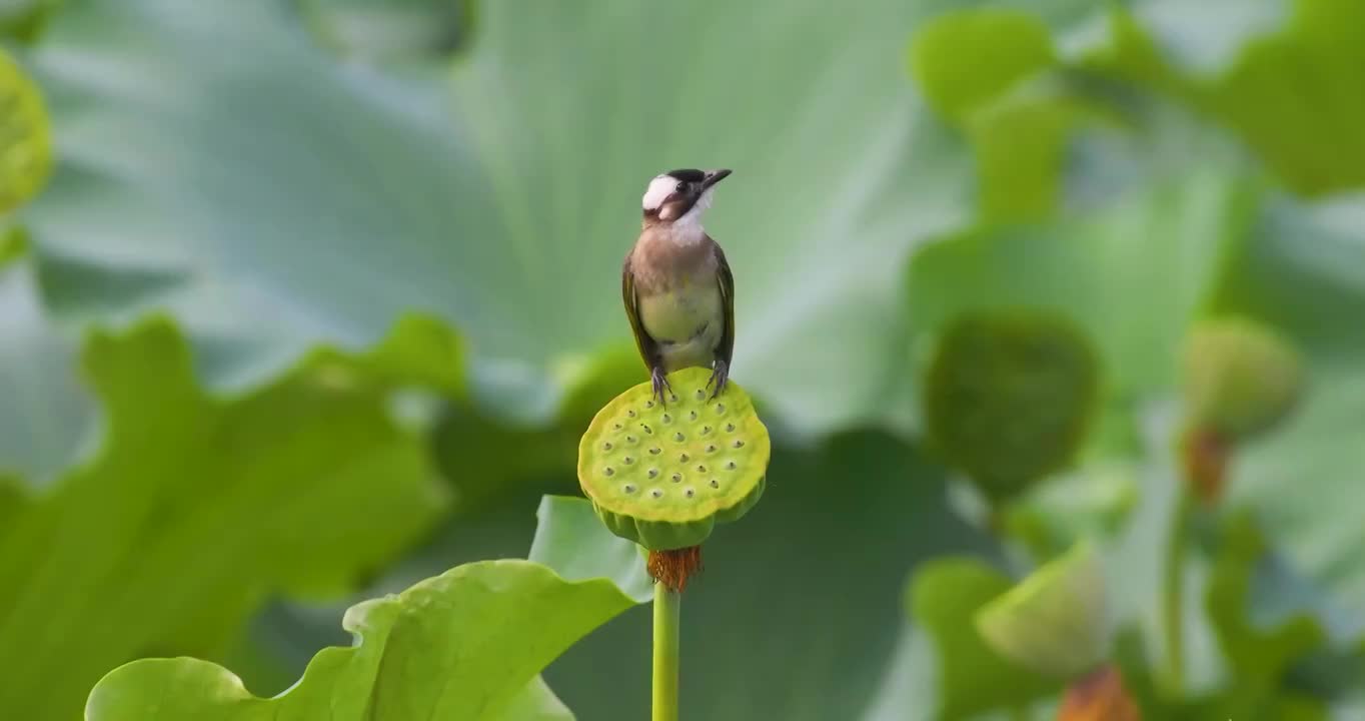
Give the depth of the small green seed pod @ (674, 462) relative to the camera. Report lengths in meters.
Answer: ~1.334 m
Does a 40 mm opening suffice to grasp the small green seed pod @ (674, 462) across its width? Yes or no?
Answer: no
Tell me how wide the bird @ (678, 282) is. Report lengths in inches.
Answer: ~2.3 in
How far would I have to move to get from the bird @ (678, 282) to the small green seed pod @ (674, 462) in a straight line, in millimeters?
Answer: ~108 mm
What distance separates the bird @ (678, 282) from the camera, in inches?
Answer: ~54.7 in
